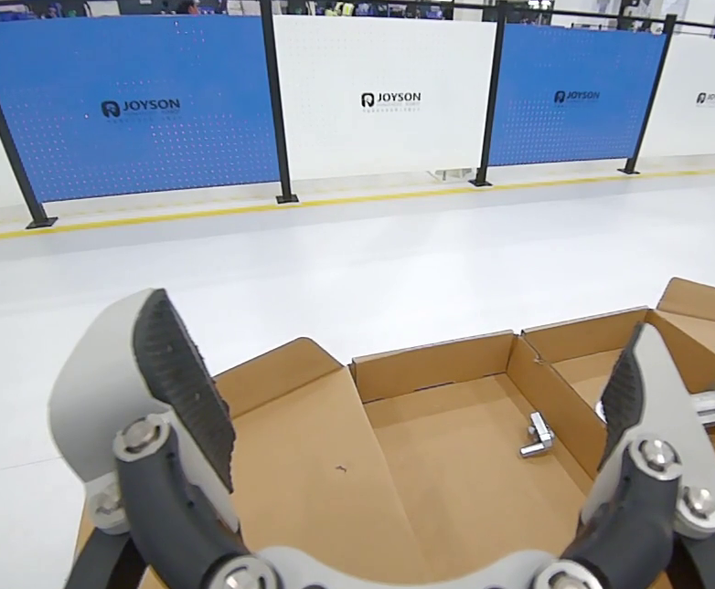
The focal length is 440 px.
[request] From where this photo was taken, how far away is the surface at (667,307)?
[reply] 0.57 m
[request] From where this photo was taken, how far away is the surface at (542,368)?
[reply] 0.48 m
[request] From where this photo was taken, how far away is the surface at (613,247)?
[reply] 2.35 m
[request] From where this photo was taken, how far away is the surface at (87,9)?
[reply] 2.32 m
[request] From where this photo was taken, how far away is the surface at (8,13)?
[reply] 2.24 m
[request] From where this photo was taken, how far away is the surface at (278,241)?
[reply] 2.43 m
[request] distance from camera to the surface at (432,347)?
[reply] 0.50 m
